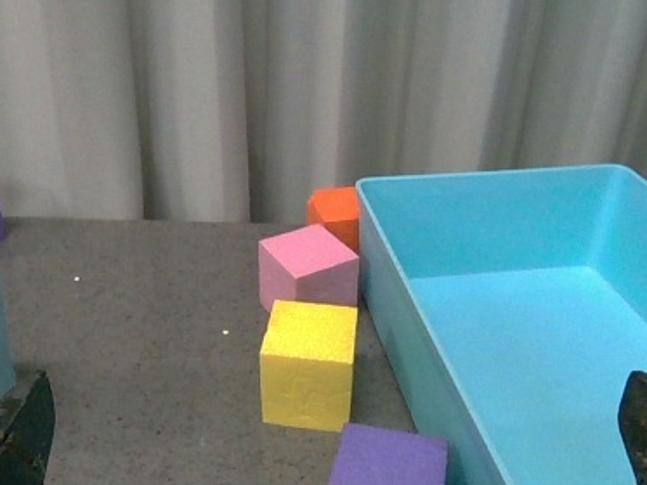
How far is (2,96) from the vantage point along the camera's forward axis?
663 mm

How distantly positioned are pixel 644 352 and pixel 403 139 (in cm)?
31.6

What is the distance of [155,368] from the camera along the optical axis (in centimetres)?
51.6

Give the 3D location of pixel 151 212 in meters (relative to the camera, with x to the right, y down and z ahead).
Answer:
(-0.188, -0.033, 0.746)

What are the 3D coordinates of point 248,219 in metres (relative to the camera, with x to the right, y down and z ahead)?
(-0.082, -0.026, 0.748)

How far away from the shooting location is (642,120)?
0.720 metres

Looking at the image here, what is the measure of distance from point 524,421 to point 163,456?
0.806 ft

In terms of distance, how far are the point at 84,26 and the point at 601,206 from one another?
0.490 m

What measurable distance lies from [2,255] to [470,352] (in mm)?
442

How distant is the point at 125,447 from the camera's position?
44.8cm

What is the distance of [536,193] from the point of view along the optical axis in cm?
61.4

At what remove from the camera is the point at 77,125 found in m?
0.654

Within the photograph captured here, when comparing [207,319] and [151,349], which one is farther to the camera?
[207,319]

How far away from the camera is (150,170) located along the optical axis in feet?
2.364

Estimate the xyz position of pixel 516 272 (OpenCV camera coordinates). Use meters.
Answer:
(0.176, 0.028, 0.652)

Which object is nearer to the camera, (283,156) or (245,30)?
(245,30)

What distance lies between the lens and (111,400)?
0.485 meters

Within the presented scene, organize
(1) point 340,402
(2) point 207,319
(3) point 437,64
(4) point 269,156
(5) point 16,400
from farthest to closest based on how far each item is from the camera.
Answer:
(4) point 269,156 > (3) point 437,64 > (2) point 207,319 > (1) point 340,402 > (5) point 16,400

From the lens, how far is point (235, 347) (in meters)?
0.543

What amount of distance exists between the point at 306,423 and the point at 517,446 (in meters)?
0.140

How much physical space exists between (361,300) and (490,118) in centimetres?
22.5

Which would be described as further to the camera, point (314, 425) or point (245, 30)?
point (245, 30)

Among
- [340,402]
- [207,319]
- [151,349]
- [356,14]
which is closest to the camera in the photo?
[340,402]
